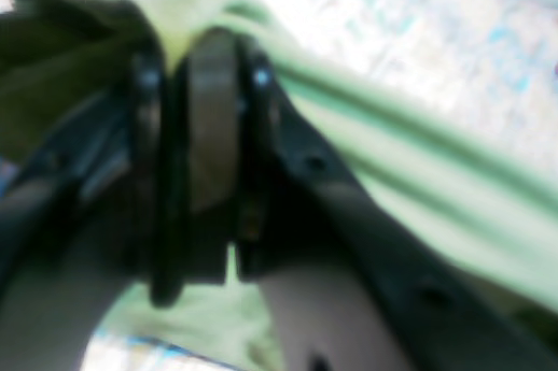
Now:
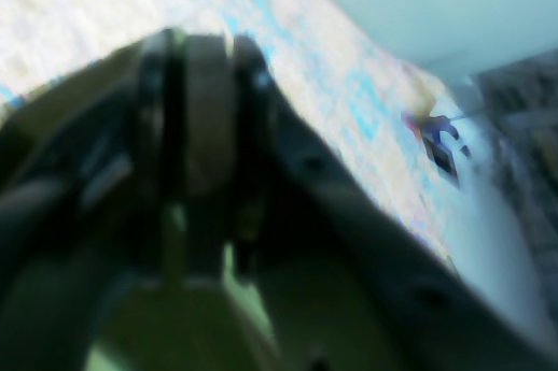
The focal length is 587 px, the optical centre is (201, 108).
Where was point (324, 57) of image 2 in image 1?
[465, 18]
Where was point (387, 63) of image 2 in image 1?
[536, 16]
